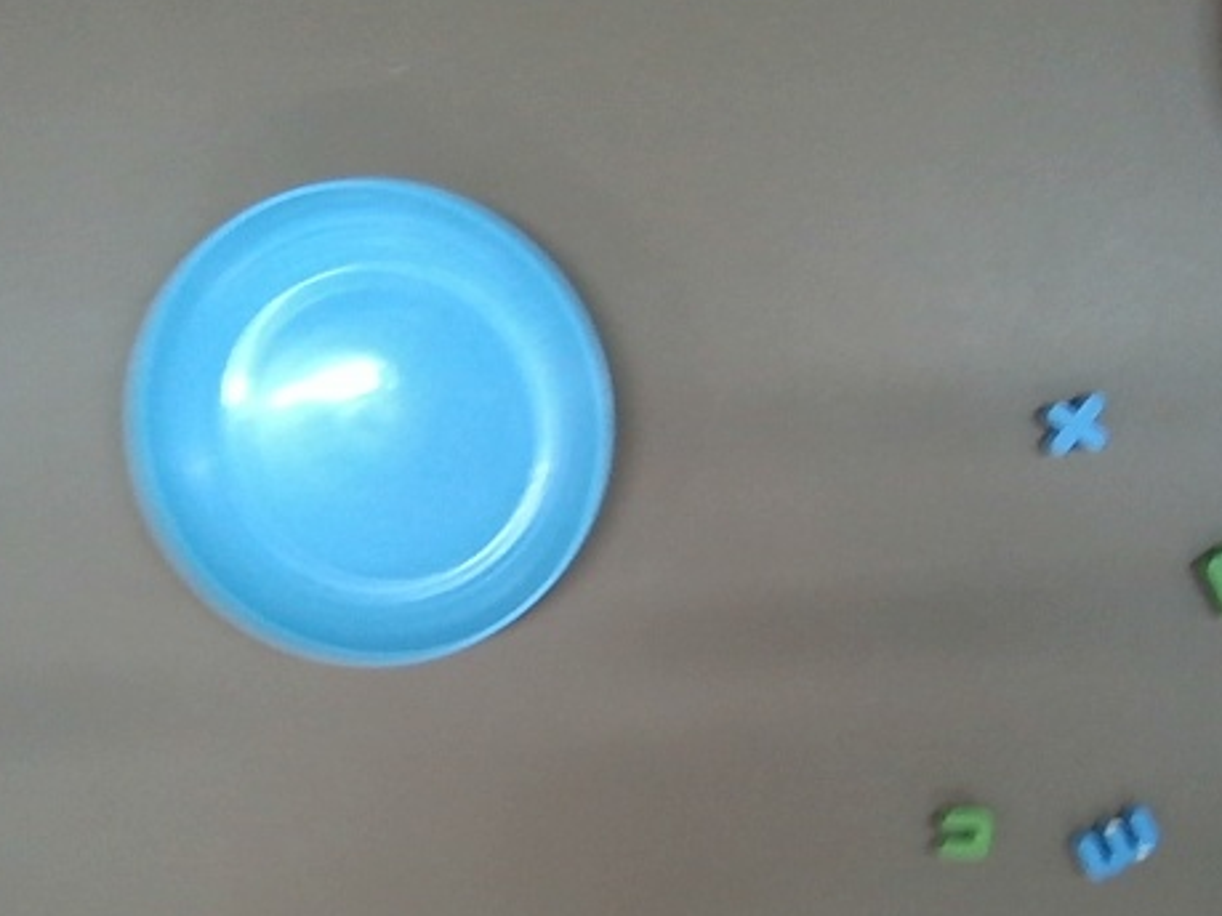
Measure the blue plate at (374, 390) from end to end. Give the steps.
Actual span ≈ 20.0 cm
Edge pixels: (368, 179), (368, 664)
Span in pixels = 664 - 179 = 485 px
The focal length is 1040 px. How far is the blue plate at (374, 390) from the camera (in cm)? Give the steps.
Depth = focal length × actual span / span in pixels = 1040 × 20.0 / 485 = 42.9 cm
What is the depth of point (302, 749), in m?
0.484
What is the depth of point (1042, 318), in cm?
45.1
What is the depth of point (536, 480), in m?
0.453
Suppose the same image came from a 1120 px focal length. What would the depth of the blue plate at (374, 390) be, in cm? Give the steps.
Depth = focal length × actual span / span in pixels = 1120 × 20.0 / 485 = 46.2 cm
